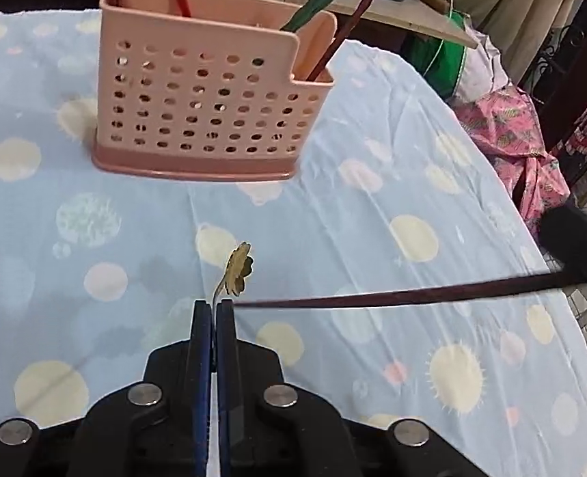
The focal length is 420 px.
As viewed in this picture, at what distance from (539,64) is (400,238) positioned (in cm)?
115.2

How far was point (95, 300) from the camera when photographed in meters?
0.26

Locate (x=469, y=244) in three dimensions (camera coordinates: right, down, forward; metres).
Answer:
(0.187, 0.009, 0.419)

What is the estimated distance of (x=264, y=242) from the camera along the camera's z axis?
1.099ft

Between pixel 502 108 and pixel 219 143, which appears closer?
pixel 219 143

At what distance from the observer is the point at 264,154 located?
0.36 m

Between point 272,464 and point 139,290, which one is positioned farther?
point 139,290

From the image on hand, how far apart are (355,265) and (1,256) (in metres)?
0.28

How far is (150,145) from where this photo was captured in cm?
31.5

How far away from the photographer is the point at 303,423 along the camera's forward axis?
0.07m

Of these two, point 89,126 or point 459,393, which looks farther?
point 89,126

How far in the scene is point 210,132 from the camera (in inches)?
12.52

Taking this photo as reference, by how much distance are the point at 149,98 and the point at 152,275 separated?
13.0cm

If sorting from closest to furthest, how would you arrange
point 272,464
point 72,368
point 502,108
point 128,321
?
point 272,464
point 72,368
point 128,321
point 502,108

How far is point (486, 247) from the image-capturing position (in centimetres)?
42.9

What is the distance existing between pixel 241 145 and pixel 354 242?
12.8 cm

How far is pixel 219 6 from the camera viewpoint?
290mm

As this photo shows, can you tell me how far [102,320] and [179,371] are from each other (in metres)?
0.19

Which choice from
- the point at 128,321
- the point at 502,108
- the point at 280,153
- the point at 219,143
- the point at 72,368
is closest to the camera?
the point at 72,368

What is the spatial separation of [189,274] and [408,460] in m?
0.25

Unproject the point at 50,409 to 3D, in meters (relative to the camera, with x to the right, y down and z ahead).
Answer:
(-0.139, 0.107, 0.206)

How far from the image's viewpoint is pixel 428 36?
0.95 meters

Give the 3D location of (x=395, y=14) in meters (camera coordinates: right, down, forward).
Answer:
(0.229, -0.450, 0.767)
